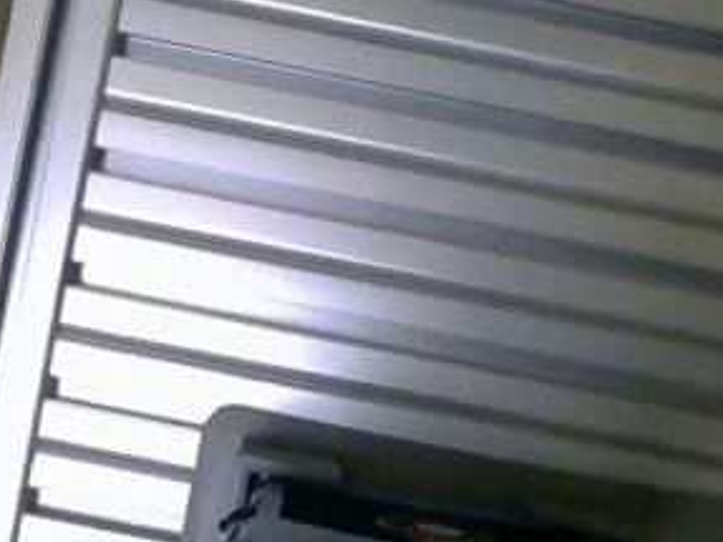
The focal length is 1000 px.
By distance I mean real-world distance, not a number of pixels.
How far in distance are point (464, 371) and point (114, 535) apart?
13.6 centimetres

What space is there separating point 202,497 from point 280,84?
0.485 ft

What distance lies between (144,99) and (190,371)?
0.098 meters

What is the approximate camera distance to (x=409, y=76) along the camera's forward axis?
362mm

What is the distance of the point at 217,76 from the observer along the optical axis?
36.1 cm

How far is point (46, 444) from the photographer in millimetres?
343

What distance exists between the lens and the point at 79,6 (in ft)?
1.182

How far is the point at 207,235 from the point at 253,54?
2.61 inches

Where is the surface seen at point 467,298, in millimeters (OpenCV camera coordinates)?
(37, 10, 356)

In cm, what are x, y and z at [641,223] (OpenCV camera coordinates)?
(9.8, -1.6, 36.4)

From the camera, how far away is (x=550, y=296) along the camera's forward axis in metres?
0.359

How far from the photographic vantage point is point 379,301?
13.91 inches

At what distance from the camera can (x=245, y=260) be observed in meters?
0.353

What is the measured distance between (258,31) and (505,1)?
88 millimetres

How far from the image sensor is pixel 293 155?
35.8 cm

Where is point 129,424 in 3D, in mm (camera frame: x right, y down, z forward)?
(-82, 54, 344)

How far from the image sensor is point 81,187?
0.354m

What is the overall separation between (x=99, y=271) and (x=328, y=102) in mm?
101
